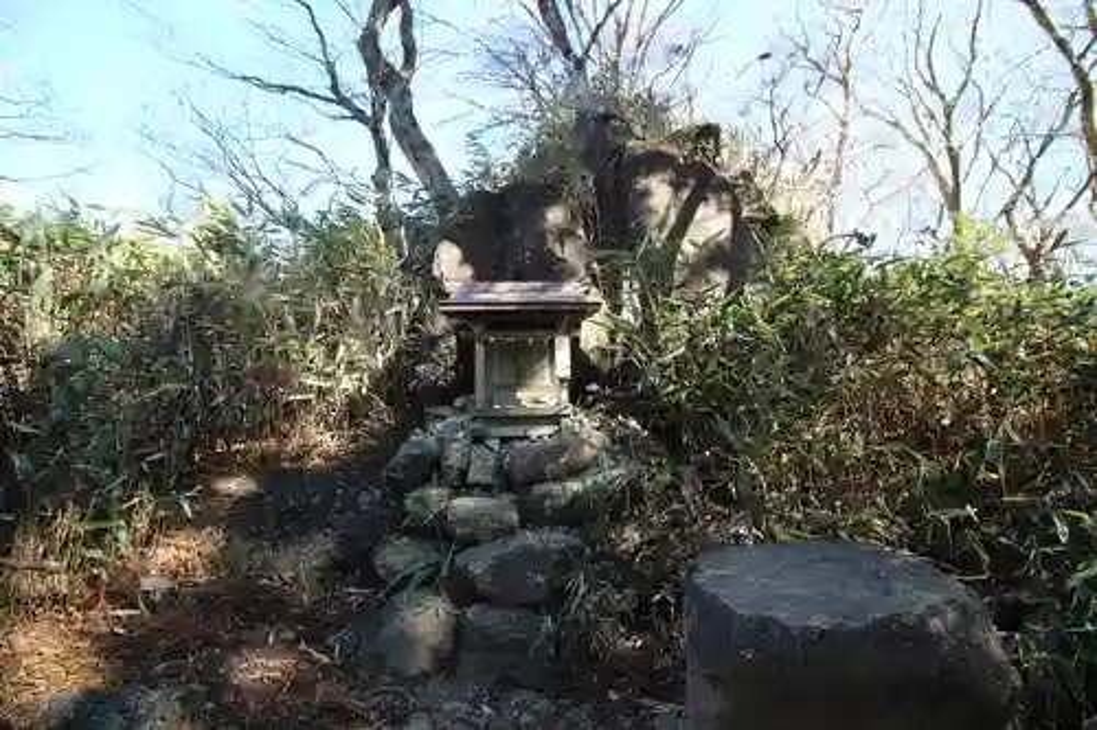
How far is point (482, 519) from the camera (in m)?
3.56
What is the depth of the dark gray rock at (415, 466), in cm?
391.4
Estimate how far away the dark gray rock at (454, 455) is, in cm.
385.2
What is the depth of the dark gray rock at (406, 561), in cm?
357.8
